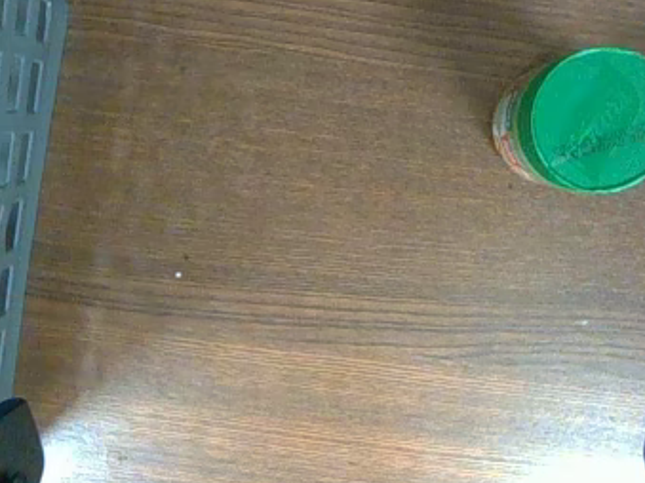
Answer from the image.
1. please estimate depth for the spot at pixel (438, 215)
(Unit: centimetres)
36.4 centimetres
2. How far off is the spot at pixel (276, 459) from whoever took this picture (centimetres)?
39.2 centimetres
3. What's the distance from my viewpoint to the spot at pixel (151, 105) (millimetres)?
365 millimetres
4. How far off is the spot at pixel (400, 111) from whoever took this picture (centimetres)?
35.6 centimetres
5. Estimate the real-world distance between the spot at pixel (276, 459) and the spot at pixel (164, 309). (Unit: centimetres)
11.7 centimetres
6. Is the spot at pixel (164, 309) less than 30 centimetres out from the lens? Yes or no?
No
